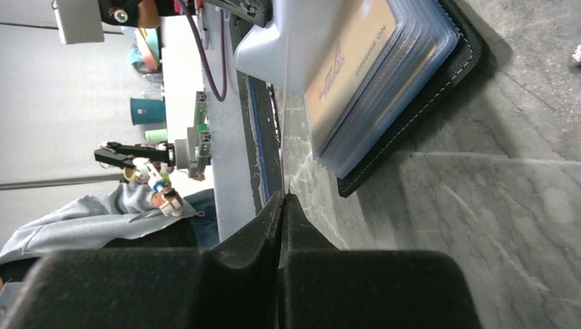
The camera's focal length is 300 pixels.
Question: what depth is point [10, 223] at
I need it in metres.
Answer: 2.29 m

Question: what depth is point [331, 191] at
I need it in metres.
Answer: 0.21 m

Question: what depth is point [20, 197] at
I need it in metres.
Answer: 2.33 m

